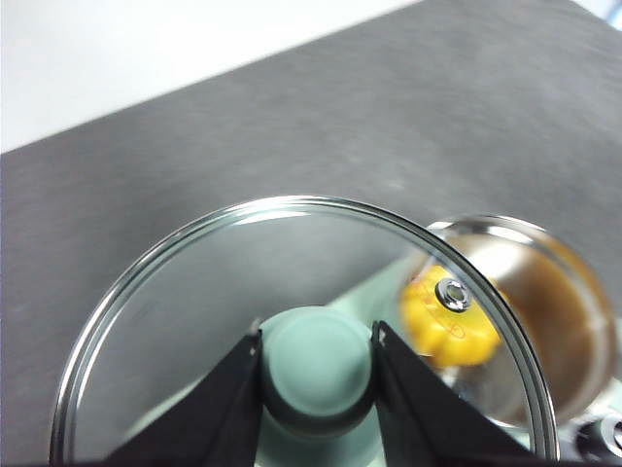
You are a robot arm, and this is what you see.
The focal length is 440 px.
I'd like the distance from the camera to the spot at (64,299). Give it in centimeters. about 42.0 centimeters
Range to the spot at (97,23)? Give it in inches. about 17.8 inches
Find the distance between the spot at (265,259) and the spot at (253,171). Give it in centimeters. about 36.6 centimeters
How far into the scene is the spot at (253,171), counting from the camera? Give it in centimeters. about 52.3 centimeters
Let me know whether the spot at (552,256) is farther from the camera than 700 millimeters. no
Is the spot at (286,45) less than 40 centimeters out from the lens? no
